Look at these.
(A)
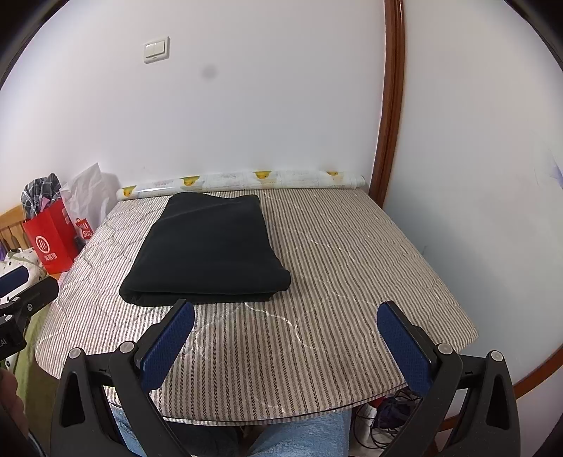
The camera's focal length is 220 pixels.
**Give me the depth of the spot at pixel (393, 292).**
approx. 0.375 meters

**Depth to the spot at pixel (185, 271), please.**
approx. 0.335 meters

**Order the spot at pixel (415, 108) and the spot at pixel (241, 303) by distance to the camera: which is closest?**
the spot at pixel (241, 303)

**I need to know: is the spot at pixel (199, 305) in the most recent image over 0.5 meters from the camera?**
no

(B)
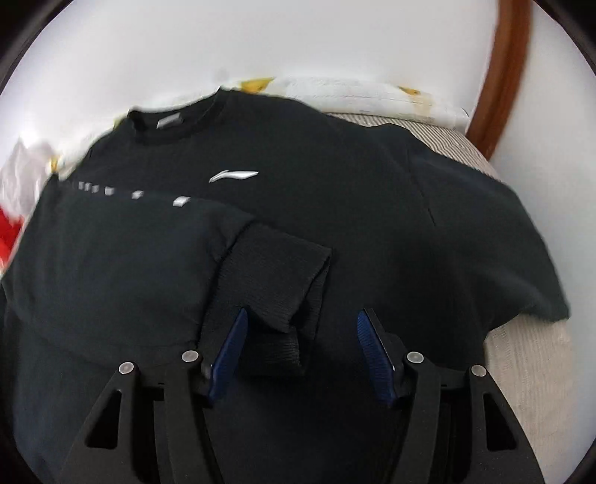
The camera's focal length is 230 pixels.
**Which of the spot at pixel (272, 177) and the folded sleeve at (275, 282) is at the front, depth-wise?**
the folded sleeve at (275, 282)

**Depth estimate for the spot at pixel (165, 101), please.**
approx. 0.282 meters

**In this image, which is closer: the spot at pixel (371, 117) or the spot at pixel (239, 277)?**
the spot at pixel (239, 277)

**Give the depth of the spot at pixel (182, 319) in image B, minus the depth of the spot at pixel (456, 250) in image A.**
-0.344 meters

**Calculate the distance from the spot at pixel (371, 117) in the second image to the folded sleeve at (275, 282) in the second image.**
approx. 0.309 meters

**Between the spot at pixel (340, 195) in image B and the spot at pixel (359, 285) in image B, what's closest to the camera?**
the spot at pixel (359, 285) in image B

